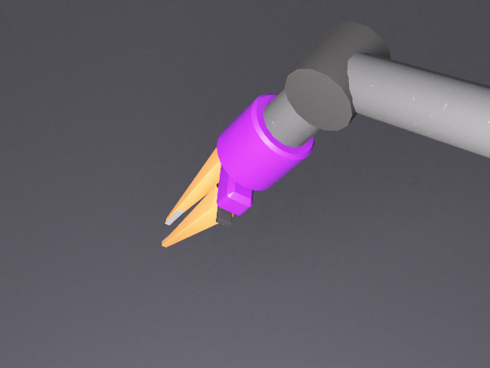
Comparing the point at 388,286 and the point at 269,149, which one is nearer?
the point at 269,149

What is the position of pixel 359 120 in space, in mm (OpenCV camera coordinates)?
(176, -97, 1268)

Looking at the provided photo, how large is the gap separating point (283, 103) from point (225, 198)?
0.333ft

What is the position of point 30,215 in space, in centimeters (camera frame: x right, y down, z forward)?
(-30.7, 4.5, 117.6)

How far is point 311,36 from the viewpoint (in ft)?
4.601

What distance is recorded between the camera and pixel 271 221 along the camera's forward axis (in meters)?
1.150

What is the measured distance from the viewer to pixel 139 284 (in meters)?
1.092

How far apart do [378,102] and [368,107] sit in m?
0.011

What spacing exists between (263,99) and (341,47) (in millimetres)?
95

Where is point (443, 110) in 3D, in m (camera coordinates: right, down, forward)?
(0.130, -0.048, 0.538)

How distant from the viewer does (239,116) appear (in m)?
0.687

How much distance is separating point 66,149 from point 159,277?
0.285 meters

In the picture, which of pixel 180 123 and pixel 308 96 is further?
pixel 180 123

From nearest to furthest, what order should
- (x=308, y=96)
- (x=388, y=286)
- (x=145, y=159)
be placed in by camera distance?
1. (x=308, y=96)
2. (x=388, y=286)
3. (x=145, y=159)

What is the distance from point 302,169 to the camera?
3.969ft

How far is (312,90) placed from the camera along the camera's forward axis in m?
0.609

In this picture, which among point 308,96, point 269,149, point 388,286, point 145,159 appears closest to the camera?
point 308,96

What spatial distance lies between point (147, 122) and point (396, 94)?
767 millimetres

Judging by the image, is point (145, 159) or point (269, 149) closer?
point (269, 149)

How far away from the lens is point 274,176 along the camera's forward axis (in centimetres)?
68.7

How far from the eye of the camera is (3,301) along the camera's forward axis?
108.4 centimetres

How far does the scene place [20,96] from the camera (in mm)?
1338

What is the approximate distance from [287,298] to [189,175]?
255 millimetres
